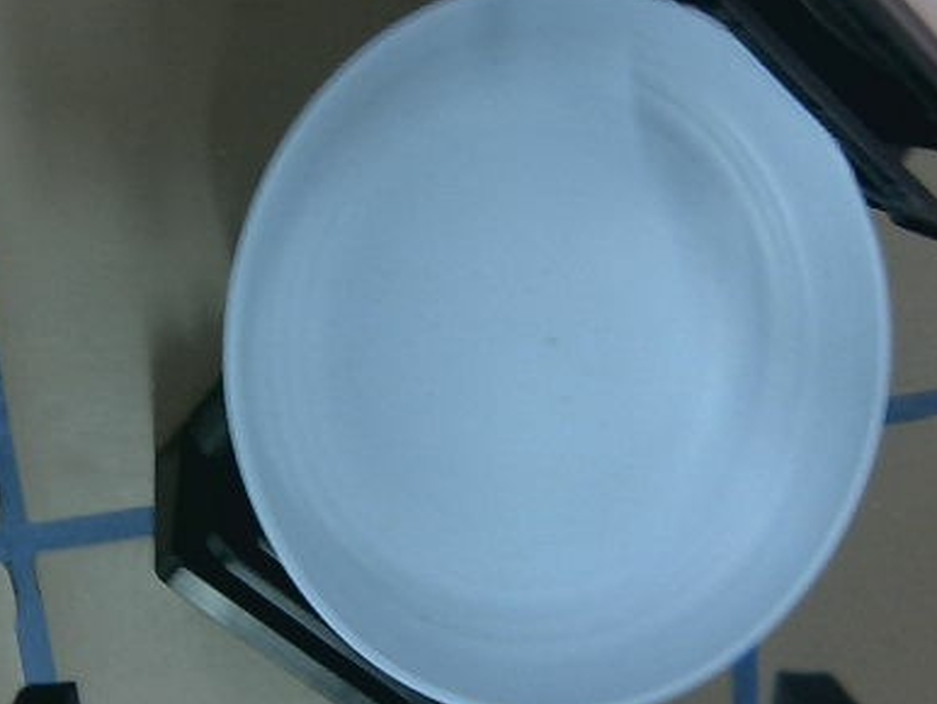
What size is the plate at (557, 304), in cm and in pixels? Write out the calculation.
Actual size ≈ 18.9 cm
Opposite edges: (308, 595), (797, 106)
Apparent size = sqrt((797 - 308)^2 + (595 - 106)^2) = 692 px
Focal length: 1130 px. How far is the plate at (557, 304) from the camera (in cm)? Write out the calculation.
Distance from the camera = focal length * actual size / apparent size = 1130 * 18.9 / 692 = 30.9 cm
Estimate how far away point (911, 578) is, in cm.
40.7
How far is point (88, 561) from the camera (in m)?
0.356
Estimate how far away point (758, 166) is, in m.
0.333
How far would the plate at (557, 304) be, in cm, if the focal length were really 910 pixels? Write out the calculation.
Distance from the camera = focal length * actual size / apparent size = 910 * 18.9 / 692 = 24.9 cm
